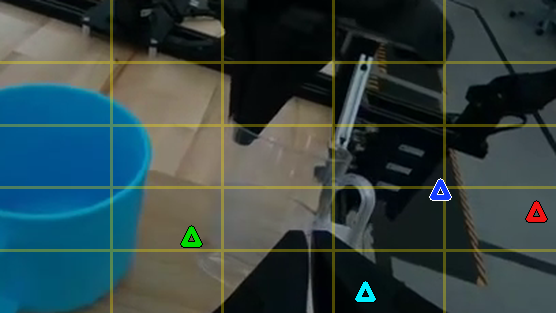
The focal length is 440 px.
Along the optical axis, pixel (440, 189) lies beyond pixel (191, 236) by 6.2 ft.
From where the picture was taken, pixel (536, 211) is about 7.6 ft away.
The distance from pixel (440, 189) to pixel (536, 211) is 1.9 ft.
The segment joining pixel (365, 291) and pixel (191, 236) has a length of 0.8 ft.
